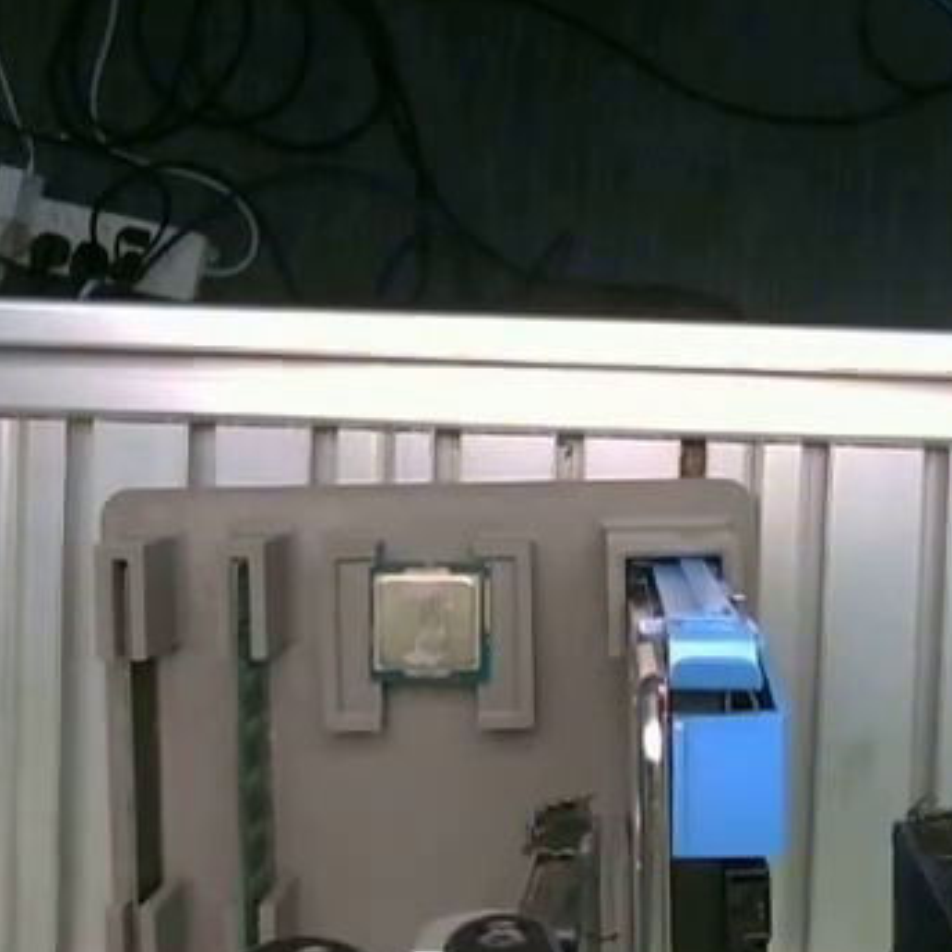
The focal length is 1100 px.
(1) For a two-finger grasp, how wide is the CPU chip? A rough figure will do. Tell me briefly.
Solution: The span of the CPU chip from edge to edge is 3 cm.
